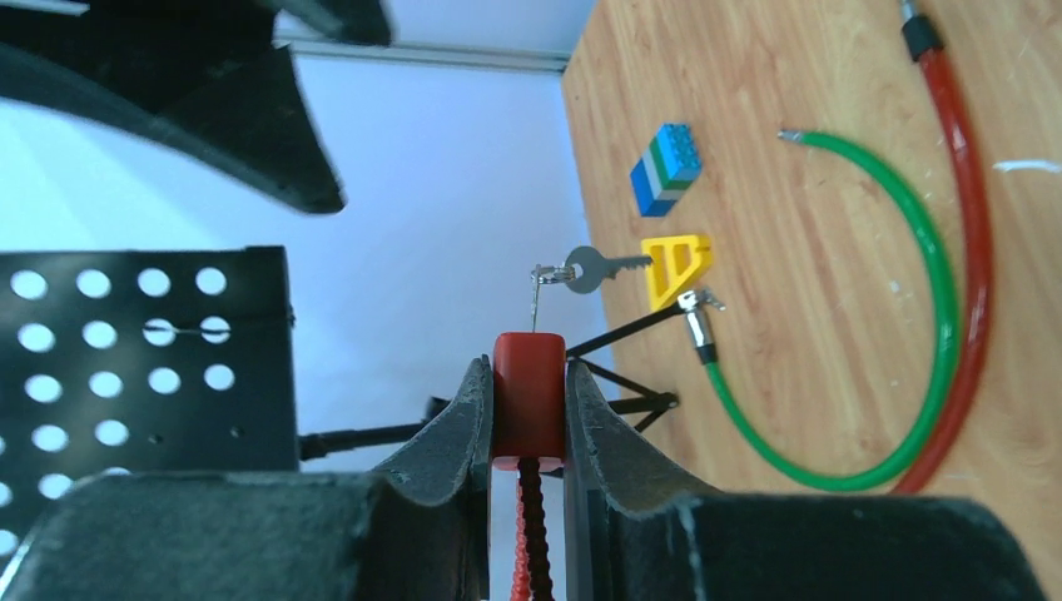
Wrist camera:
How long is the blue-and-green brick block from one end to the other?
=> 0.107 m
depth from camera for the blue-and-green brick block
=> 0.609 m
